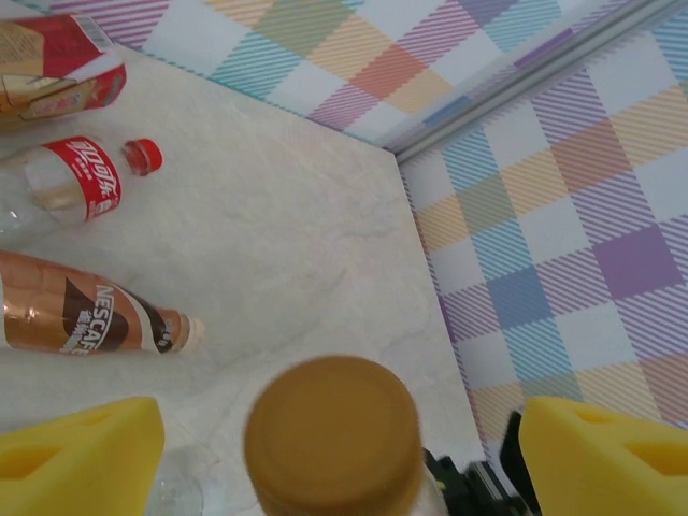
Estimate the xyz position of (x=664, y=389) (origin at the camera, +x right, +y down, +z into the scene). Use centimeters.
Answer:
(45.2, 18.0, 57.7)

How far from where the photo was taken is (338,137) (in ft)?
2.276

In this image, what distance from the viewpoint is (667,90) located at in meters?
0.588

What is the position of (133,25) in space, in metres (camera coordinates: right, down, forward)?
(-0.213, -0.245, 0.436)

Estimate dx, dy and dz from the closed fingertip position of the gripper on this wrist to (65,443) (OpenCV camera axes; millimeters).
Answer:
(-46, -5, -23)

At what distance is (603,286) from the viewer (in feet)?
2.062

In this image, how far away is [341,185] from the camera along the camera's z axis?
649 mm

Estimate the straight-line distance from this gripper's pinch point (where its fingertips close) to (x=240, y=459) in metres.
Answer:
0.330

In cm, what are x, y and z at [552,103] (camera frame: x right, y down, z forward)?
(35.0, -25.4, 68.4)

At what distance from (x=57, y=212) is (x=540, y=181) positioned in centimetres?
67.1

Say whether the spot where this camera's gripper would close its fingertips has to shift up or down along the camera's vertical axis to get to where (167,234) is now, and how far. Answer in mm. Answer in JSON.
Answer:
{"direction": "up", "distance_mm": 58}

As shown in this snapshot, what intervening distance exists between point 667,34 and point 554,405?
745 mm

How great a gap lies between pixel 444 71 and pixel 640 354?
504 mm

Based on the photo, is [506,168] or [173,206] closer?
[173,206]

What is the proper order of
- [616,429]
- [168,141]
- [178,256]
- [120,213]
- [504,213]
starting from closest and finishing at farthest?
[616,429]
[120,213]
[178,256]
[168,141]
[504,213]

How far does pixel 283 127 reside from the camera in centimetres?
59.2

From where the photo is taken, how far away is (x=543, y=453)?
84 mm

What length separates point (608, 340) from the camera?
62.1 centimetres

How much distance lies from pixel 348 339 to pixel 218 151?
0.277 m

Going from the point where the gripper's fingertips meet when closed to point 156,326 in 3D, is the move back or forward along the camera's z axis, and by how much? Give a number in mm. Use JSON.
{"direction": "forward", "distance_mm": 226}

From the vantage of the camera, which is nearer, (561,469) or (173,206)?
(561,469)

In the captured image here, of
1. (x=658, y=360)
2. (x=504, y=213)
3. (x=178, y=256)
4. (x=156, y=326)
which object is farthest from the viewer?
(x=504, y=213)

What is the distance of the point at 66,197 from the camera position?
0.293 m

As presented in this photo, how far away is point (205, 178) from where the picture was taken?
45.8cm

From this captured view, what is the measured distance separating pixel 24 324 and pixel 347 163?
52.1cm

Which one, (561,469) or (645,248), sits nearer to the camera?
(561,469)

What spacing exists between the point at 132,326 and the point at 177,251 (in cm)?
11.8
